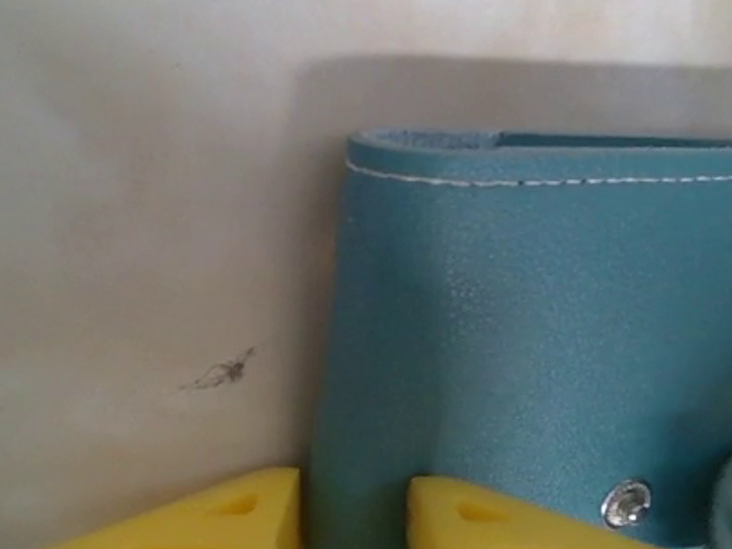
- closer to camera (the spot at (448,0) vs the spot at (680,511)): The spot at (448,0).
- true distance the card holder at (582,330) to the spot at (327,82): 4.6 cm.
- est. distance the spot at (147,167) to the spot at (448,0): 3.9 cm.
- nearer to lens (the card holder at (582,330) / the spot at (147,167)): The spot at (147,167).
- range the spot at (680,511) to the spot at (531,82): 7.5 cm.
- the spot at (125,95) depth from viewpoint: 6.8 cm.
- straight-line distance the spot at (125,95) to the spot at (725,223): 7.9 cm.
- less depth (the spot at (327,82) vs the spot at (725,223)): The spot at (327,82).
